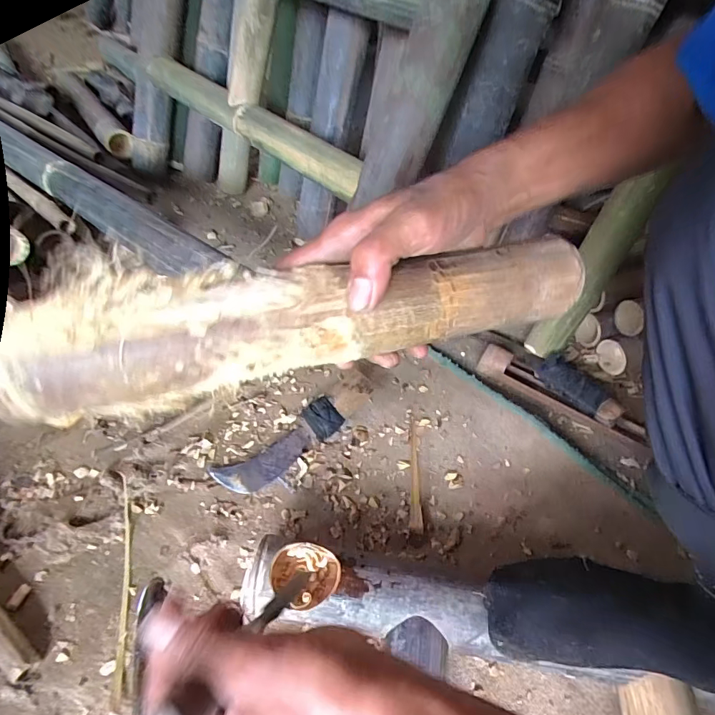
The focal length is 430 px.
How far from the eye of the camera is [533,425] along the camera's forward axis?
59.9 centimetres

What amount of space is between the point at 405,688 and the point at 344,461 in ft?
1.144

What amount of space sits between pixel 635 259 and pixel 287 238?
2.050 feet

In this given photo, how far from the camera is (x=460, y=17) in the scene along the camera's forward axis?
461 mm

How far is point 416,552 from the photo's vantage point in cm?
50.6

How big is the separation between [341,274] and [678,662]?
408 mm

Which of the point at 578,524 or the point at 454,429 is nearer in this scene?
the point at 578,524

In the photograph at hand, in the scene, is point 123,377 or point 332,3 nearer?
point 123,377

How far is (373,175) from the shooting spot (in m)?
0.559

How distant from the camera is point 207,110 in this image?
29.21 inches

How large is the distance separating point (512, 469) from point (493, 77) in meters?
0.514

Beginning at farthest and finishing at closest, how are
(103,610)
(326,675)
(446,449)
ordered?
(446,449), (103,610), (326,675)

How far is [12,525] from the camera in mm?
502

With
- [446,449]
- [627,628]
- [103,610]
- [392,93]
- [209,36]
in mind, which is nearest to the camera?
[627,628]

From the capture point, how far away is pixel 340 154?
1.979 feet

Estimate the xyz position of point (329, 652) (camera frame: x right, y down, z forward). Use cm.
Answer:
(-1.5, 16.3, 23.6)

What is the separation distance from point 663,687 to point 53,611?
0.593 m

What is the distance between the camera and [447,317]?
273 mm

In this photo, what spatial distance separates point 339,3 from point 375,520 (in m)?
0.689

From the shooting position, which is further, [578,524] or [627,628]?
[578,524]

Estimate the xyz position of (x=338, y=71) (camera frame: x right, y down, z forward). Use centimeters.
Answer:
(-3.0, -46.1, 69.0)

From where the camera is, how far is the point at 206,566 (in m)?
0.484

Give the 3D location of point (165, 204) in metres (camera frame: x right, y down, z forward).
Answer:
(-0.401, -0.320, 0.895)
